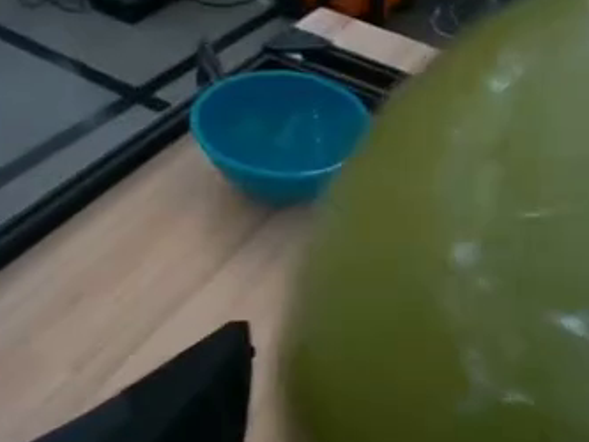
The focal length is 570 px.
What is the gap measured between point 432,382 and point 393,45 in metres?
0.727

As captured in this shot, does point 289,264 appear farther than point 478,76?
Yes

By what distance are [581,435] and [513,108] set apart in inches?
1.71

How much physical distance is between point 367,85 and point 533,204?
1.987ft

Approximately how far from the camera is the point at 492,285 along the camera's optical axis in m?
0.072

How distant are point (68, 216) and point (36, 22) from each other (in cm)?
208.3

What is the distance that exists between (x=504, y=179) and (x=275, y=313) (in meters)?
0.371

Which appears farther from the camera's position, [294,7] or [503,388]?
[294,7]

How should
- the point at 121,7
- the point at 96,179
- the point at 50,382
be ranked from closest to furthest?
the point at 50,382, the point at 96,179, the point at 121,7

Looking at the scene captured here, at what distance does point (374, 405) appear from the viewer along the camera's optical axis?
0.079 m

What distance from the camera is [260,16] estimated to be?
242.2 centimetres

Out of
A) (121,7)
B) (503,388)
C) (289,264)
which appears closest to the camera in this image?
(503,388)

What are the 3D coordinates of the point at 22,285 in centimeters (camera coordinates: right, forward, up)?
(-20.4, 44.6, -4.9)

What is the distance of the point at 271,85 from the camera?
0.540 m

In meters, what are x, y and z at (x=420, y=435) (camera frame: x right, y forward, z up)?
(0.017, 0.073, -0.029)

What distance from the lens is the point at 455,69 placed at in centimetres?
8.9

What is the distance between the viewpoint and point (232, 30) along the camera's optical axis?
7.609 ft

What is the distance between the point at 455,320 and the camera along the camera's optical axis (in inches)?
2.86

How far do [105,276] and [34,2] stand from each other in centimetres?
230.0

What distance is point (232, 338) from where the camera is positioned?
0.098 metres

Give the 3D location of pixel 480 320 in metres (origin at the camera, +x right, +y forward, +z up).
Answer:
(0.024, 0.071, -0.013)

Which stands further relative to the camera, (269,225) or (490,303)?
(269,225)

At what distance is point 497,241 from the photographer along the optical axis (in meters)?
0.073
